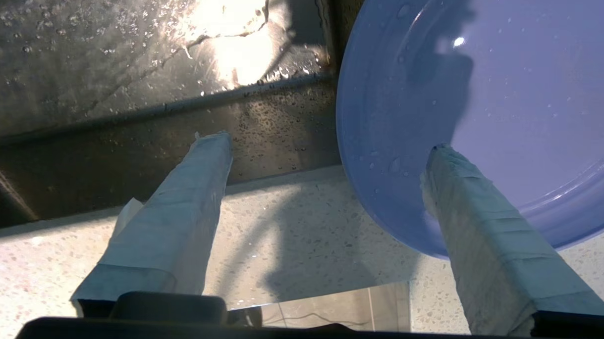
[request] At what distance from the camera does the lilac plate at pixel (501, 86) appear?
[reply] 0.167 metres
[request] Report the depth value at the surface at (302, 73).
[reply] 0.362 metres
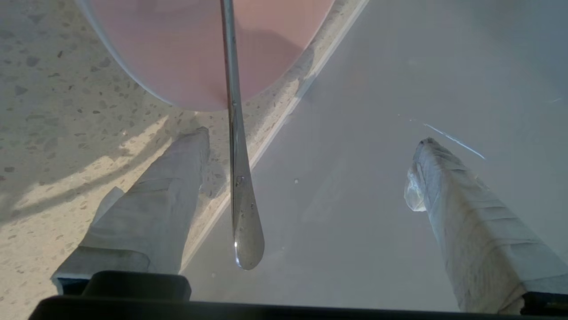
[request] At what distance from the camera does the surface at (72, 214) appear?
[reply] 0.146 metres
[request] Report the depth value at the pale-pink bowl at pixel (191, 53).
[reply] 0.113 metres
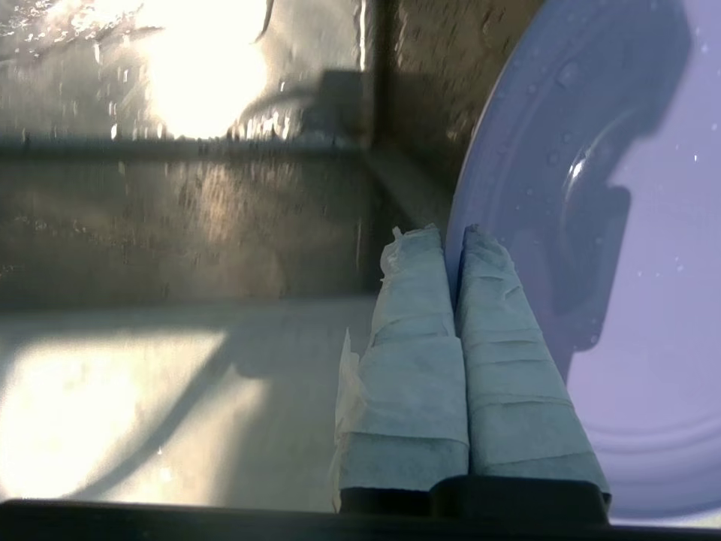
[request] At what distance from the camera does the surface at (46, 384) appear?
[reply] 0.139 metres
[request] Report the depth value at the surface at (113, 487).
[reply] 0.153 metres
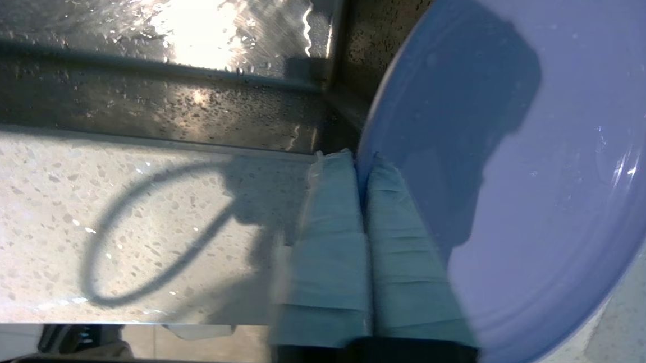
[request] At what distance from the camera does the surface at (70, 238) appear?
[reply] 0.169 metres
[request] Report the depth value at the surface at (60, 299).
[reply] 0.178 metres
